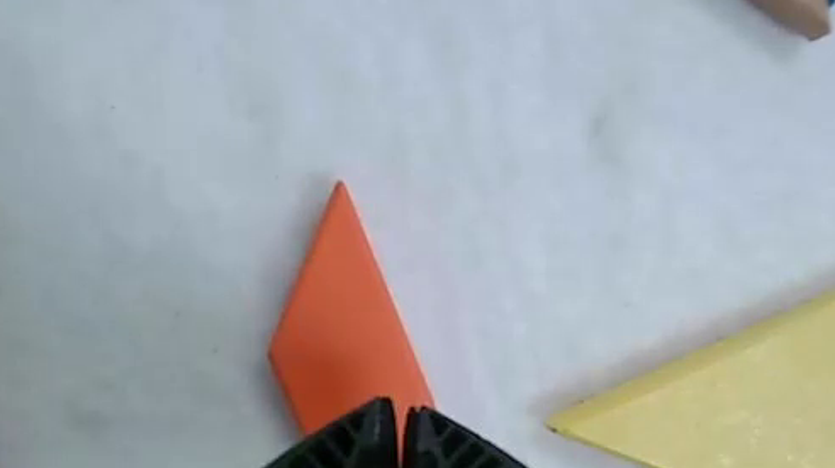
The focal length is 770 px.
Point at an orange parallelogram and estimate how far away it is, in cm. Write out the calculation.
Position in the image: (341, 316)
Edge pixels: (269, 350), (393, 300)
Apparent size = sqrt((393 - 269)^2 + (350 - 300)^2) = 134 px
Actual size ≈ 2.6 cm
Depth = focal length * actual size / apparent size = 770 * 2.6 / 134 = 14.9 cm
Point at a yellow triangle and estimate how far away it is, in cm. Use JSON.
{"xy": [798, 407], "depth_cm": 16.1}
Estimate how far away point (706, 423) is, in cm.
15.9
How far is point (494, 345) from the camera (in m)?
0.158
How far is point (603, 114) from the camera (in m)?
0.155
